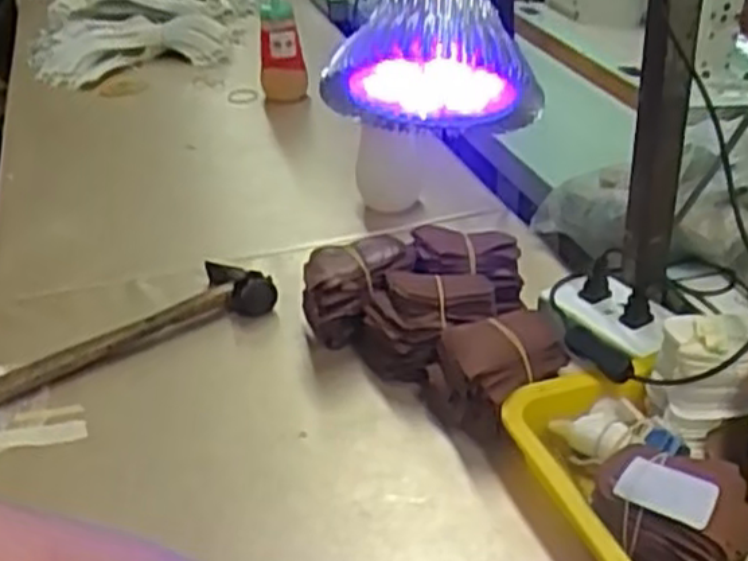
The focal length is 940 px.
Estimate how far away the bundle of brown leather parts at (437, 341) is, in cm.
77.2
